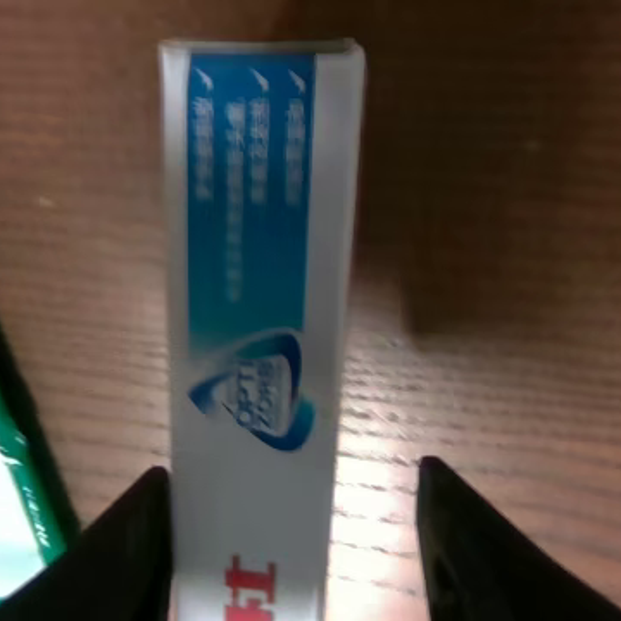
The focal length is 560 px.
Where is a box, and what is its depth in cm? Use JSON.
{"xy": [259, 100], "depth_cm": 6.2}
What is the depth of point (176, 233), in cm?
6.7
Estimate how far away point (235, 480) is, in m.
0.08
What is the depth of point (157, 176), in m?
0.12
